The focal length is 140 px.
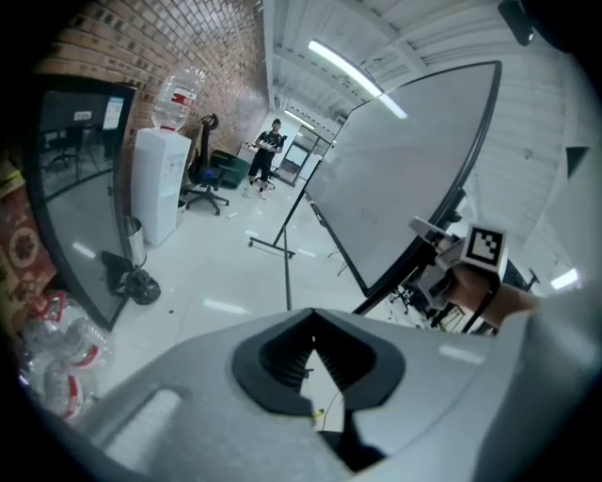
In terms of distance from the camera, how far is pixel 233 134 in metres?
2.148

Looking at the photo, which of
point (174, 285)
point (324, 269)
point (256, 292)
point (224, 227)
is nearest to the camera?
point (174, 285)

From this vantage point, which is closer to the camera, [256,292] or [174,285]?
[174,285]

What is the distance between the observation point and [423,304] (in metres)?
2.163

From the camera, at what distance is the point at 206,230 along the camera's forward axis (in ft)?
3.950

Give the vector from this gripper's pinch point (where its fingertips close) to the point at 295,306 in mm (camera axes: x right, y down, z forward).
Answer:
(-60, 492, 981)

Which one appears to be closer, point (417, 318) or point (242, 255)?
point (242, 255)

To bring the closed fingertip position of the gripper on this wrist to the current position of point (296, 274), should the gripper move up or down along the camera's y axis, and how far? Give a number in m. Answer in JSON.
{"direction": "down", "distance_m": 0.305}

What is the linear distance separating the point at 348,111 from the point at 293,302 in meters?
3.726

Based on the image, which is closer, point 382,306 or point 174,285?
point 174,285

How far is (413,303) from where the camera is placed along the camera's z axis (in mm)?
2209

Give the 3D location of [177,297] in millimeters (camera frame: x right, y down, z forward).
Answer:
(-731, 343, 638)

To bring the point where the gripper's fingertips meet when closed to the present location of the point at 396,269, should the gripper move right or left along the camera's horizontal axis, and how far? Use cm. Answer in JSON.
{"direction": "right", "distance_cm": 18.2}

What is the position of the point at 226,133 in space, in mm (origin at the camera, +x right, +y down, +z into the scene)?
(-1233, -1726, 1825)

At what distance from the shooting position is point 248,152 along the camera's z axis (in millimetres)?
3227

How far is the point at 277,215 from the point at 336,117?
282.0cm

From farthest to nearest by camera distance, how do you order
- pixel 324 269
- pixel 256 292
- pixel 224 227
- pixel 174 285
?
pixel 324 269
pixel 224 227
pixel 256 292
pixel 174 285

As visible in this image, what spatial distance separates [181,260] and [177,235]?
0.918ft

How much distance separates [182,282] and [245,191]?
6.401 feet

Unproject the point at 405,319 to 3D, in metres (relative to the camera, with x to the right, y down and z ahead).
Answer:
(1.563, 1.213, 1.697)

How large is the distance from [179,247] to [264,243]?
0.813m

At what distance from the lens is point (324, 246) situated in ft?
7.755

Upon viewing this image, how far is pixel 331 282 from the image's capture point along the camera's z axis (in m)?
1.633

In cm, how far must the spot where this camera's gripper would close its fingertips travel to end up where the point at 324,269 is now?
173.6

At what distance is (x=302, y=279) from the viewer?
1.416 meters

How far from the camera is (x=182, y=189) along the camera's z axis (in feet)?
4.474

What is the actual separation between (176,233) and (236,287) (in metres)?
0.705
